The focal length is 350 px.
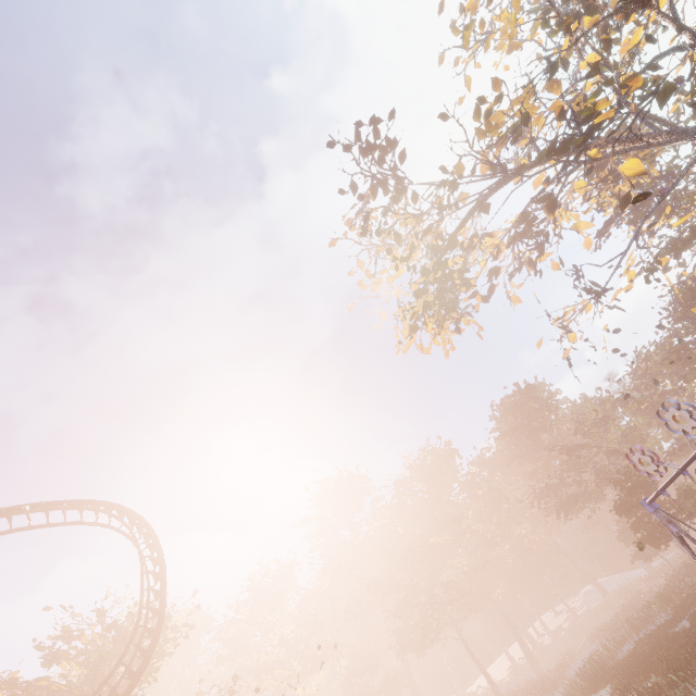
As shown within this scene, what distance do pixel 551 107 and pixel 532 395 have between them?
46527mm

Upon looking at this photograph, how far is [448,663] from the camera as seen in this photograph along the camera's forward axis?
77562mm

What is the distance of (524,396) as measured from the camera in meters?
51.9

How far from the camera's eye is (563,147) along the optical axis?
13.6 m

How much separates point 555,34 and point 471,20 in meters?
4.37

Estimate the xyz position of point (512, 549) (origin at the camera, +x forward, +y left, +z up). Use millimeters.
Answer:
(69312, -32815, -40180)

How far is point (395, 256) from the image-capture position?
2047 centimetres

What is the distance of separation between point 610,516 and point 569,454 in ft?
107

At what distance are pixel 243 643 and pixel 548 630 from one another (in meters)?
63.0

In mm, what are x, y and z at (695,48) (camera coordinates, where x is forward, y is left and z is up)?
(12047, -12028, 10372)

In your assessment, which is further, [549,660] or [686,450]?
[549,660]

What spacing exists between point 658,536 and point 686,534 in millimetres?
25407

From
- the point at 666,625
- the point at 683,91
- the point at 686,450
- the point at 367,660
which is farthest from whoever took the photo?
the point at 367,660

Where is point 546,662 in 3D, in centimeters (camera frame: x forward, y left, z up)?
(5681, -3240, -5140)

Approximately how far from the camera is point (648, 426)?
4422 centimetres

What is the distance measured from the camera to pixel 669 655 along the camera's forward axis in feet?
63.5

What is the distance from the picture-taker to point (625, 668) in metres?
22.6

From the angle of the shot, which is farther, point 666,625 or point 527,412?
point 527,412

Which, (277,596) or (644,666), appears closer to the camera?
(644,666)

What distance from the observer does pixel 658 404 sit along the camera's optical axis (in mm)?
46844

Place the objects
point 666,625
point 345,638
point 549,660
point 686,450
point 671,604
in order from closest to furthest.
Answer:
point 666,625
point 671,604
point 686,450
point 549,660
point 345,638

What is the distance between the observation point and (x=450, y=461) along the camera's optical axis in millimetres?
71438

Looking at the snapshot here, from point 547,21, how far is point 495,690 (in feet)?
218
